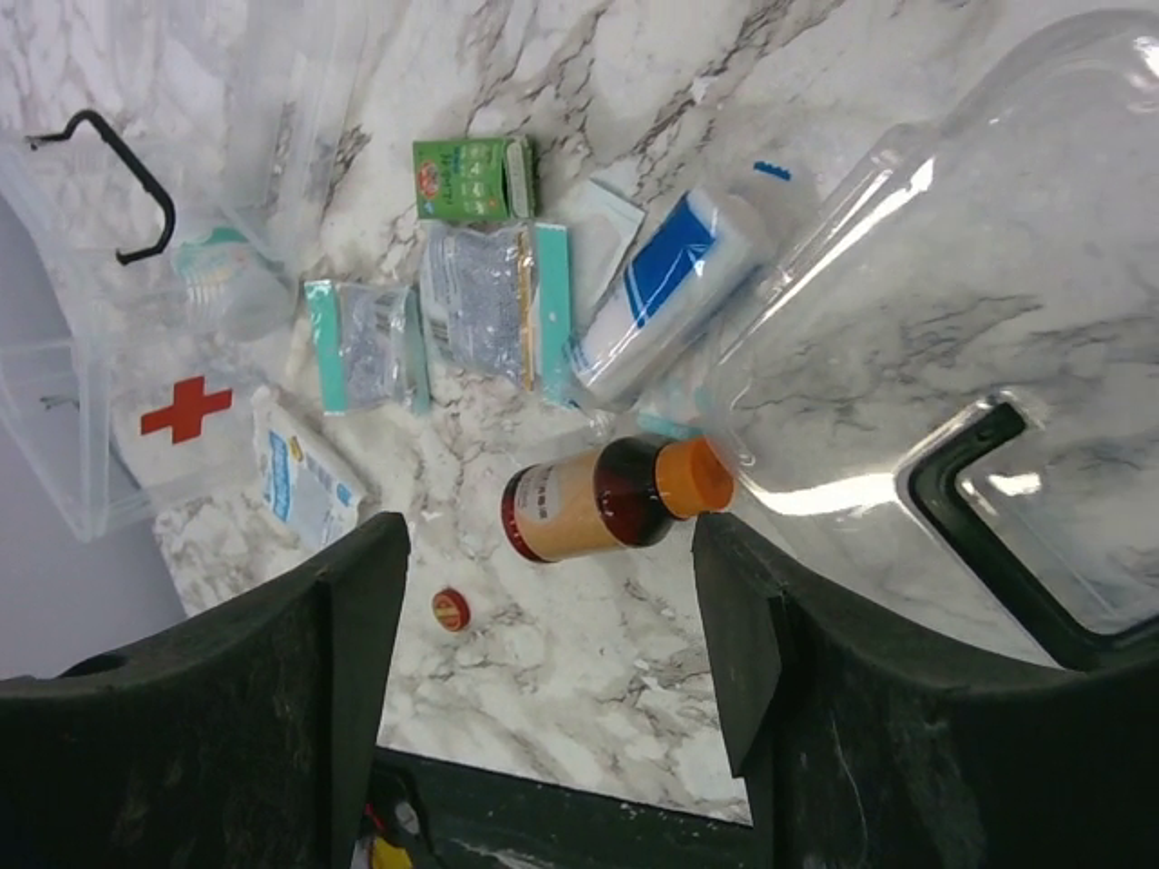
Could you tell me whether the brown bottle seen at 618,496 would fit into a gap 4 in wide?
Yep
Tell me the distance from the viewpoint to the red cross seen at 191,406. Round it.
The red cross seen at 191,406 sits about 17 in away.
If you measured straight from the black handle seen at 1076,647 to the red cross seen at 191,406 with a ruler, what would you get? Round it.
The distance is about 18 in.
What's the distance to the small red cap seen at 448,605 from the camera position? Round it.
Roughly 17 in.
